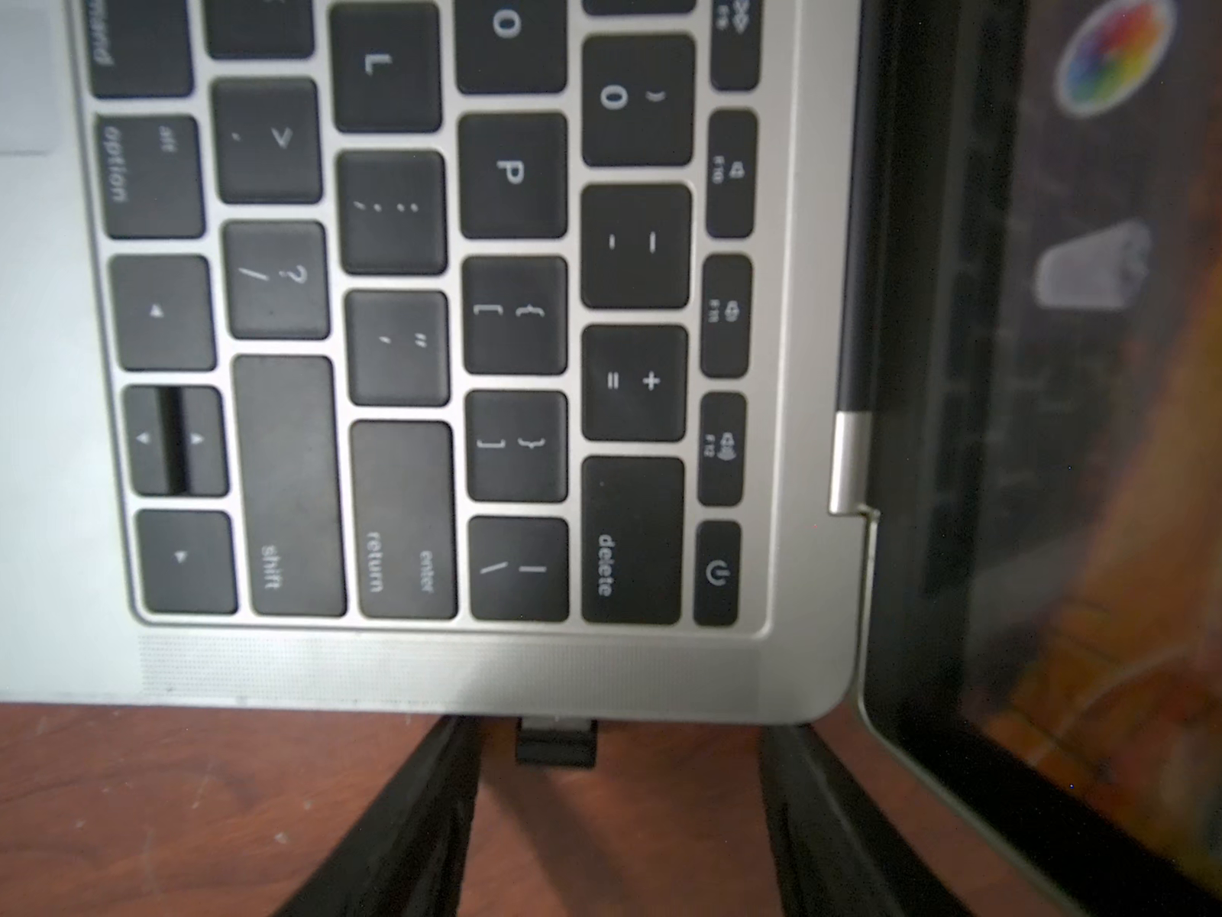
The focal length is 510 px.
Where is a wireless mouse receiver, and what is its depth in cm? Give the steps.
Pixel: (556, 741)
Endpoints: (515, 742), (596, 744)
Span in the image = sqrt((596 - 515)^2 + (744 - 742)^2) = 81 px
Actual span ≈ 1.4 cm
Depth = focal length * actual span / span in the image = 510 * 1.4 / 81 = 8.8 cm
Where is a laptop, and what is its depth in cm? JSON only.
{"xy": [467, 666], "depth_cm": 8.2}
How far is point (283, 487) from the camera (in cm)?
7.9
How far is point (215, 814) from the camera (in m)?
0.103
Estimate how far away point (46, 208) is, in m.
0.075
